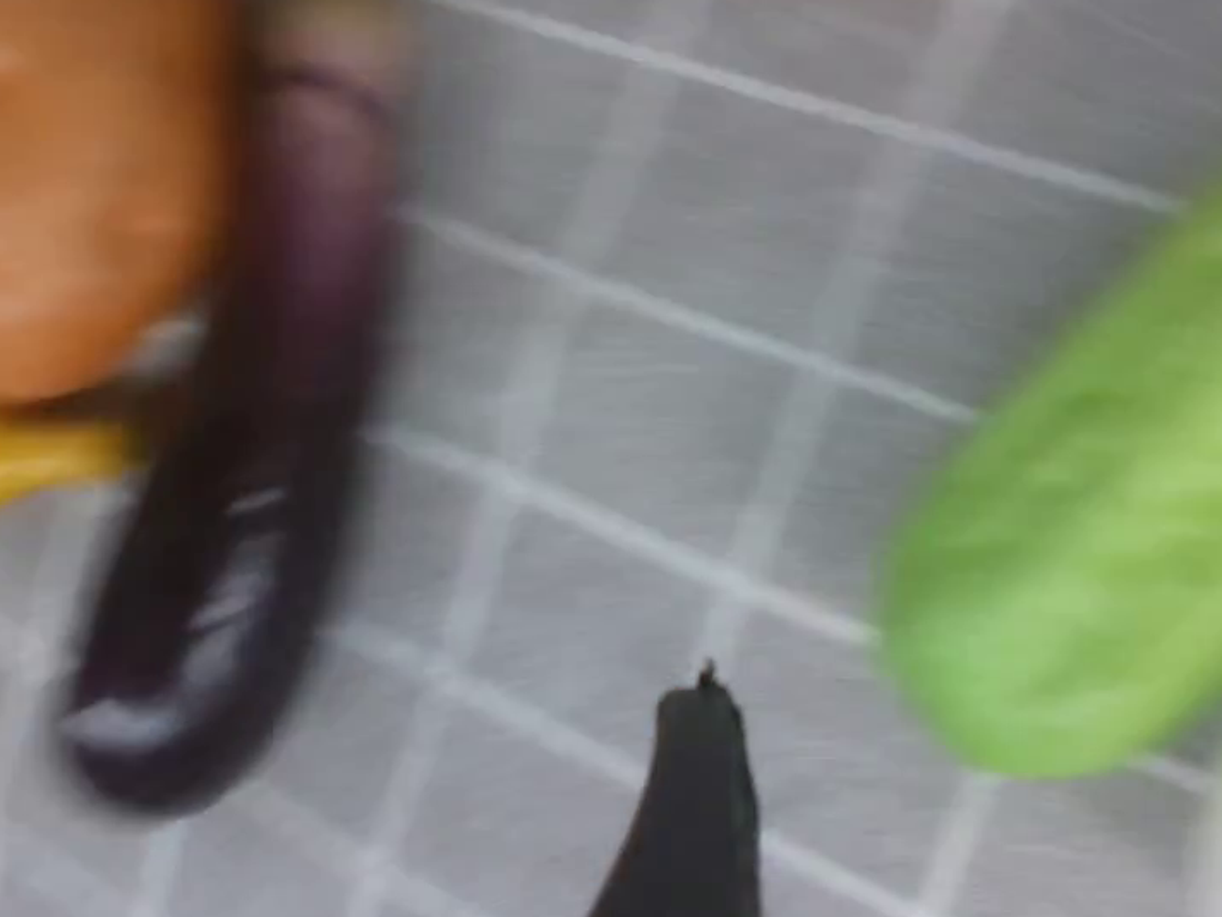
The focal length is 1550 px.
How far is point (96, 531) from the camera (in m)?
0.323
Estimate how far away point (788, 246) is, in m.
0.249
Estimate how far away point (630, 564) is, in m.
0.265
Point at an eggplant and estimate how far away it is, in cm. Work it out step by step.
Position in the image: (220, 570)
Edge pixels: (147, 813), (390, 1)
Apparent size = √((390 − 147)² + (813 − 1)²) = 848 px
Physical size ≈ 15.3 cm
Depth = focal length × physical size ÷ apparent size = 1550 × 15.3 ÷ 848 = 28.0 cm
